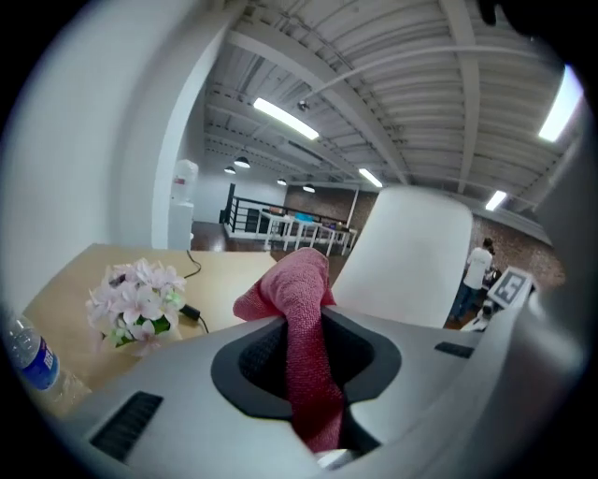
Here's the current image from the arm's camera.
Operator: More than 0.5 ft between the camera and the cloth at (x=299, y=291)? Write 1 for yes and 0 for no.
Robot: 0
Operator: what is distance of pixel (x=209, y=216) to the camera
Give it in feet. A rough figure will do. Answer in a sentence.
Robot: Pixel (x=209, y=216) has a depth from the camera of 15 ft.
Operator: At what distance from the camera does pixel (x=414, y=143) appear in feet? A rough figure will do. Answer in a sentence.
Robot: The distance from the camera to pixel (x=414, y=143) is 7 ft.
Operator: Please tell me the depth of pixel (x=192, y=305) as seen from the camera. Give it in feet. A rough figure will do. Answer in a sentence.
Robot: Seen from the camera, pixel (x=192, y=305) lies at a depth of 1 ft.
